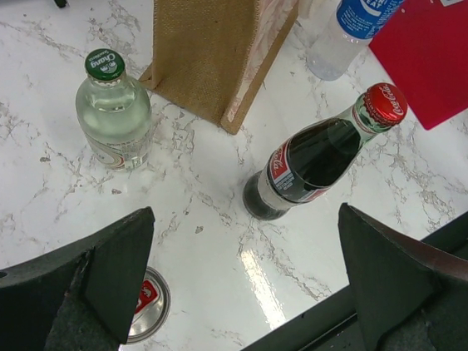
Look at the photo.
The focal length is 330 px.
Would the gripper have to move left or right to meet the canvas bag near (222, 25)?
left
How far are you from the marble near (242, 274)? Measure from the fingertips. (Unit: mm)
250
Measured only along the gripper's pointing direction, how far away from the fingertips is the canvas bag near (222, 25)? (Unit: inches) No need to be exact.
9
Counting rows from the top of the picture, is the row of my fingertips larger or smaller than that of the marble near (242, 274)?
smaller
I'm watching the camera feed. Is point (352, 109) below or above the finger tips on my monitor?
above
